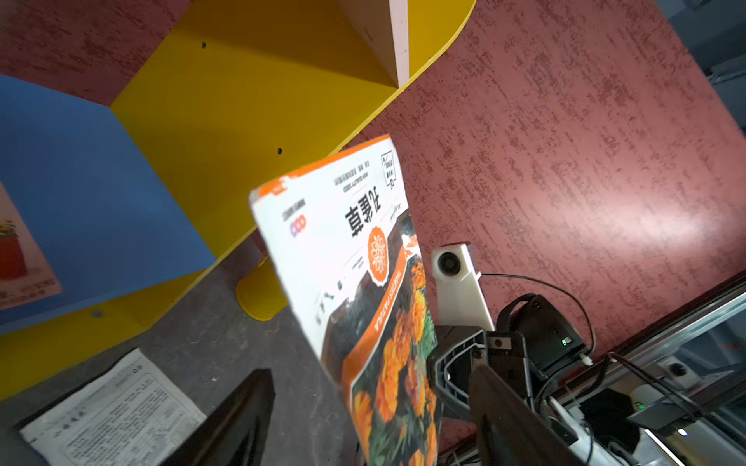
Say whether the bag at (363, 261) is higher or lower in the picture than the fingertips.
In the picture, the bag at (363, 261) appears higher than the fingertips.
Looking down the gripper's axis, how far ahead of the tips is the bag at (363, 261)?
23 millimeters along the approach axis.
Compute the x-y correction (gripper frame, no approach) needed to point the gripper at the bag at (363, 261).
The gripper should go 3 millimeters left and 32 millimeters up.
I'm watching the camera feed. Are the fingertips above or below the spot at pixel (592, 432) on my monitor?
In the image, the fingertips are above the spot at pixel (592, 432).
